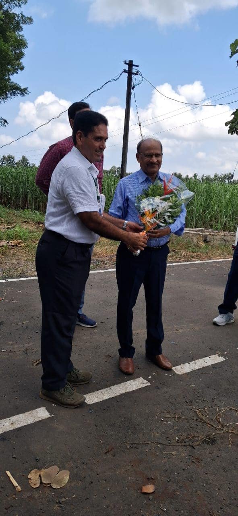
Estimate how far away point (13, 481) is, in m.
2.379
